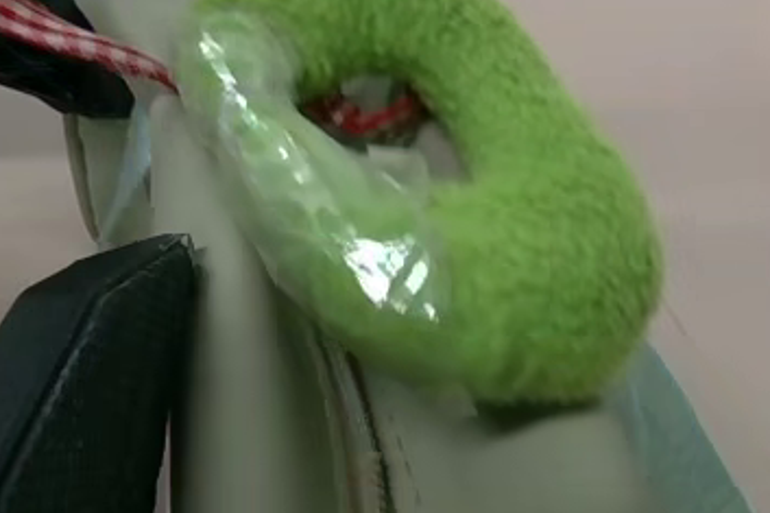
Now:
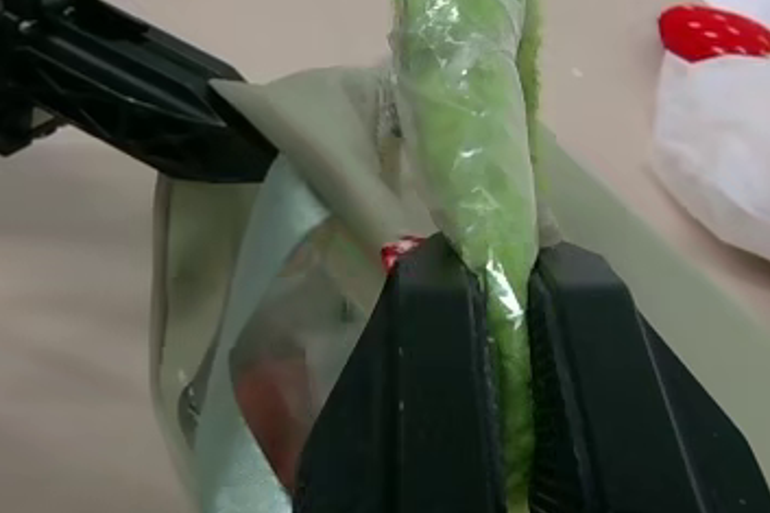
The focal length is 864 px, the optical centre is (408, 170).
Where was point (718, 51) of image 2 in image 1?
out of view
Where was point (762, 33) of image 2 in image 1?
out of view
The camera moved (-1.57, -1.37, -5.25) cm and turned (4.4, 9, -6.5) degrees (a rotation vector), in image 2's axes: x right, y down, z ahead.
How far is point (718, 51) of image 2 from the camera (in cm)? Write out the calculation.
In image 1: out of view, so can't triangulate
Estimated depth ≈ 61.2 cm
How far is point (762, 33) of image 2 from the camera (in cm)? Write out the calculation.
In image 1: out of view, so can't triangulate
Estimated depth ≈ 63.3 cm
